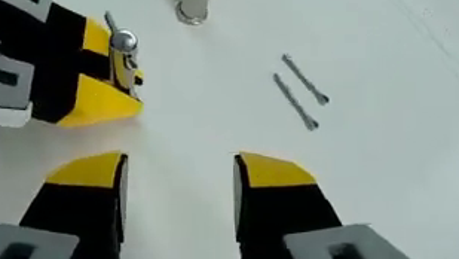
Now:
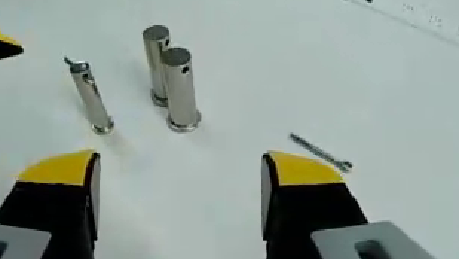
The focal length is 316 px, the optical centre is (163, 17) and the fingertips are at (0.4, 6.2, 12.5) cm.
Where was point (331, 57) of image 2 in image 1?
[331, 6]
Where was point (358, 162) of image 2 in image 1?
[334, 101]
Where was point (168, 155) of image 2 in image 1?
[172, 42]
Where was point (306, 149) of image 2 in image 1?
[294, 75]
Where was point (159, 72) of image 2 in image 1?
out of view
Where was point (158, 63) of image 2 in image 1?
out of view
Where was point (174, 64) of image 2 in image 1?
out of view
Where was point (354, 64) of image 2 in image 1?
[348, 21]
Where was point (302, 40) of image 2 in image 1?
out of view
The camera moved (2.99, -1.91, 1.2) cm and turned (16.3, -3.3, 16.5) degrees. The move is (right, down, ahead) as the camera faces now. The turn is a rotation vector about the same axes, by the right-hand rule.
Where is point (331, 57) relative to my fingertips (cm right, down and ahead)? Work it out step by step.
Same point in image 1: (331, 6)
Lens distortion: noticeable, but triangulation still works here
Corrected for the turn = (331, 6) rotated by (-16.3, 3.3, -16.5) degrees = (359, 44)
Shift in x = 359 - 331 = 28 px
Pixels from centre = 359 - 163 = 196 px
Depth = (focal length · move right - pixels from centre · move ahead) / shift = (316 · 2.99 - 196 · 1.2) / 28 = (944.84 - 235.2) / 28 = 709.64 / 28 = 25.3 cm
Right of the camera ≈ 15.1 cm
Down from the camera ≈ 3.6 cm
Offset = (right, down, depth) - fingertips = (15.1, 3.6, 25.3) - (0.4, 6.2, 12.5) = (14.7, -2.6, 12.8) cm
Would the fingertips close on that exact spot? no
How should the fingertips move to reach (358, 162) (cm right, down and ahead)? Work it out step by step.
Same point in image 1: (334, 101)
Lens distortion: too large to triangulate
Depth by eye ≈ 16.9 cm
Right of the camera ≈ 13.4 cm
Down from the camera ≈ 10.0 cm
Offset = (right, down, depth) - fingertips = (13.4, 10.0, 16.9) - (0.4, 6.2, 12.5) = (13.0, 3.8, 4.4) cm
Would the fingertips close on that exact spot? no
